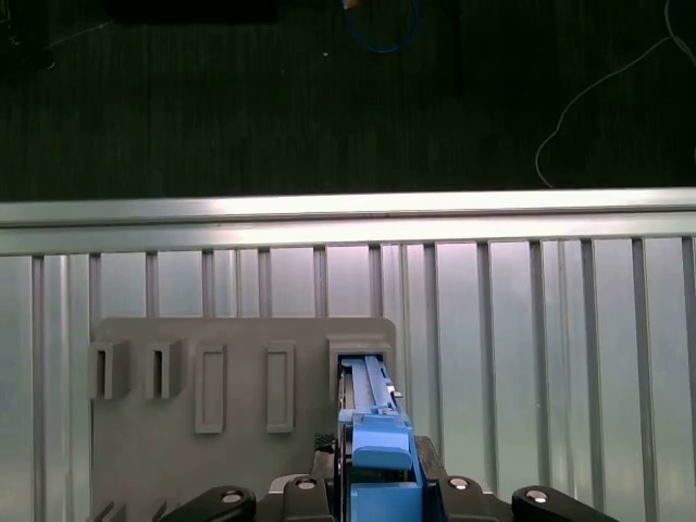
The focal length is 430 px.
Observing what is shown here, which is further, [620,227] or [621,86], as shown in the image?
[621,86]

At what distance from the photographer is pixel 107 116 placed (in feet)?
3.61

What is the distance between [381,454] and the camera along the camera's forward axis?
12.3cm

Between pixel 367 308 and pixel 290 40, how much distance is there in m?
1.05

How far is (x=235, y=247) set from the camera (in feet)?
1.00

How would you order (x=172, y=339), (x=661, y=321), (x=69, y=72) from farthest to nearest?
(x=69, y=72), (x=661, y=321), (x=172, y=339)

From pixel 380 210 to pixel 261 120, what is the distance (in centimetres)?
91.3

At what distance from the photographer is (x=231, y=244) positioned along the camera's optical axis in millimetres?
306

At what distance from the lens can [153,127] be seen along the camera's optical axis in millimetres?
1104

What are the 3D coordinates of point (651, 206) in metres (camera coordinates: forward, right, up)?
(0.321, 0.229, 0.046)

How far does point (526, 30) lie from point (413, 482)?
136.9cm

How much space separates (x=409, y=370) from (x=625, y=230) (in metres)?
0.19

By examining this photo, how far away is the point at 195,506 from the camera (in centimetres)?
9.7

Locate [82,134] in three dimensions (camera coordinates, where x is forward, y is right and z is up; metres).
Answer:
(1.095, -0.685, 0.340)

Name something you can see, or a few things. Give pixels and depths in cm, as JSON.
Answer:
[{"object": "holder", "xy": [238, 359], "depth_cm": 29.4}, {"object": "disk", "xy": [376, 429], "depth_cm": 13.5}]

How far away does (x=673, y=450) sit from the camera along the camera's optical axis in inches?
12.49

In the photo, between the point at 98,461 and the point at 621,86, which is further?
the point at 621,86

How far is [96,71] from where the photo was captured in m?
1.10
